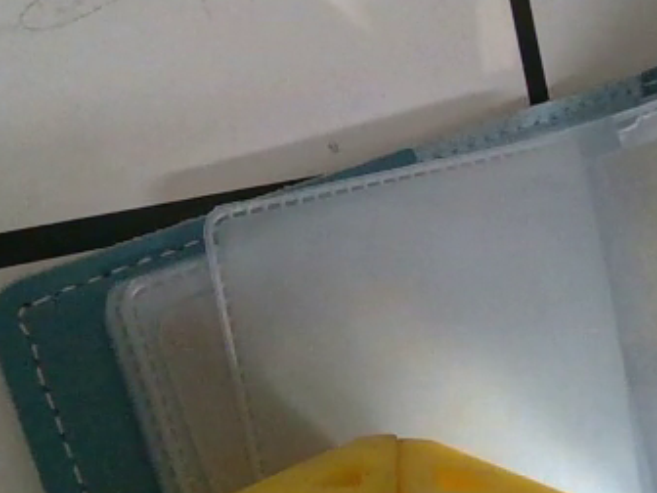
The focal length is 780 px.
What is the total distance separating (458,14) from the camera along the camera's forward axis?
114 millimetres

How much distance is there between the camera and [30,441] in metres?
0.089

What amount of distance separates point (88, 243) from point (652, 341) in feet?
0.252

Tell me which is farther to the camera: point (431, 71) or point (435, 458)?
point (431, 71)

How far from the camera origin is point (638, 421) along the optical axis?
11.0 cm

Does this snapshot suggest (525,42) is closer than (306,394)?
No

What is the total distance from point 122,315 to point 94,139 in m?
0.022

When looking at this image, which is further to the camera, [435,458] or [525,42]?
[525,42]

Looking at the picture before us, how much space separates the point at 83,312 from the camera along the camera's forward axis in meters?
0.090

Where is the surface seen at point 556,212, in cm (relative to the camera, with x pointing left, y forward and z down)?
(-3.2, 10.7, -0.5)

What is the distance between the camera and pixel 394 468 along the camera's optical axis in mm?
83

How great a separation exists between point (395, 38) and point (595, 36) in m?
0.038

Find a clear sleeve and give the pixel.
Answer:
(421, 292)

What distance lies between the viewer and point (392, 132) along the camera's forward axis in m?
0.109

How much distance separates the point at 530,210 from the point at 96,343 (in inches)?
2.30

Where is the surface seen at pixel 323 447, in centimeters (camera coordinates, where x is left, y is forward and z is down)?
(0.0, 9.6, 2.4)

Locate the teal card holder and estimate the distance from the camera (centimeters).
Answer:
(51,372), 8.9 centimeters

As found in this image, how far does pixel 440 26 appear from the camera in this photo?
0.112 meters

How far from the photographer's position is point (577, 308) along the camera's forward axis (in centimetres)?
10.7
